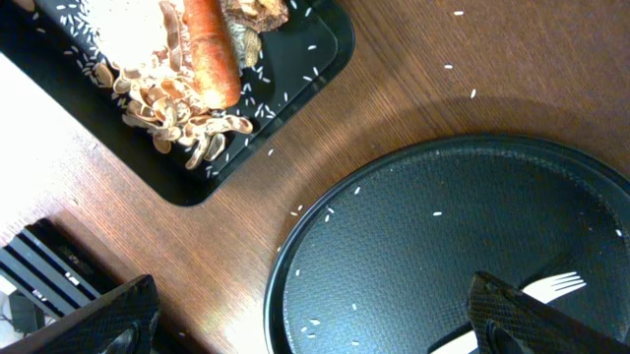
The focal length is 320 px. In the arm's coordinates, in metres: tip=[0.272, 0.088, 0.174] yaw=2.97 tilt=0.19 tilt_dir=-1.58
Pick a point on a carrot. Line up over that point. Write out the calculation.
Carrot: at (215, 67)
Where the gripper would land: (322, 160)
Offset right in the picture ≈ -0.075 m
Offset up in the picture ≈ 0.073 m
Picture right, in the arm's axes = (cos(yaw), sin(yaw)) = (cos(2.97), sin(2.97)) = (-0.985, 0.171)
Picture up, in the arm's axes = (-sin(yaw), cos(yaw)) = (-0.171, -0.985)
Move = offset right × picture right + offset up × picture up = -0.075 × (-0.985, 0.171) + 0.073 × (-0.171, -0.985) = (0.061, -0.085) m
Goal = tip + move = (0.272, 0.088) + (0.061, -0.085) = (0.333, 0.003) m
Distance to move = √(0.061² + (-0.085)²) = 0.105 m
Lined up before the move (within 0.02 m)? 0.105 ≥ 0.02, so no
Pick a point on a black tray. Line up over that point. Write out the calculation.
Black tray: at (35, 39)
Where the gripper would land: (322, 160)
Offset right in the picture ≈ -0.231 m
Offset up in the picture ≈ 0.096 m
Picture right, in the arm's axes = (cos(yaw), sin(yaw)) = (cos(2.97), sin(2.97)) = (-0.985, 0.171)
Picture up, in the arm's axes = (-sin(yaw), cos(yaw)) = (-0.171, -0.985)
Move = offset right × picture right + offset up × picture up = -0.231 × (-0.985, 0.171) + 0.096 × (-0.171, -0.985) = (0.211, -0.134) m
Goal = tip + move = (0.272, 0.088) + (0.211, -0.134) = (0.483, -0.046) m
Distance to move = √(0.211² + (-0.134)²) = 0.250 m
Lined up before the move (within 0.02 m)? 0.250 ≥ 0.02, so no
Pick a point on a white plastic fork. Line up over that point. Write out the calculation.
White plastic fork: at (549, 288)
Where the gripper would land: (322, 160)
Offset right in the picture ≈ 0.212 m
Offset up in the picture ≈ -0.117 m
Picture right, in the arm's axes = (cos(yaw), sin(yaw)) = (cos(2.97), sin(2.97)) = (-0.985, 0.171)
Picture up, in the arm's axes = (-sin(yaw), cos(yaw)) = (-0.171, -0.985)
Move = offset right × picture right + offset up × picture up = 0.212 × (-0.985, 0.171) + (-0.117) × (-0.171, -0.985) = (-0.189, 0.151) m
Goal = tip + move = (0.272, 0.088) + (-0.189, 0.151) = (0.083, 0.239) m
Distance to move = √((-0.189)² + 0.151²) = 0.242 m
Lined up before the move (within 0.02 m)? 0.242 ≥ 0.02, so no
